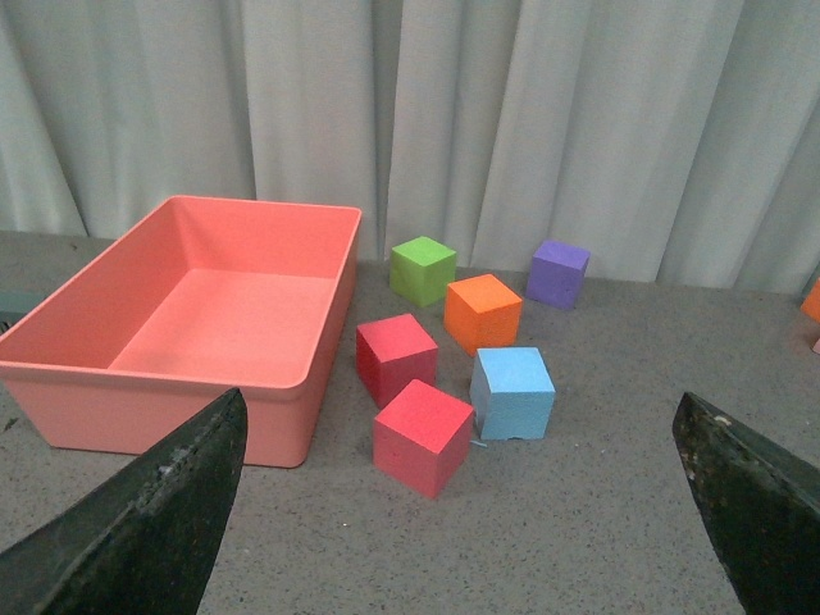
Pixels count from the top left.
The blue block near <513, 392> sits 13.5 inches from the gripper's fingertips.
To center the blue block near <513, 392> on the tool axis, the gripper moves 3.1 inches right and 8.1 inches down.
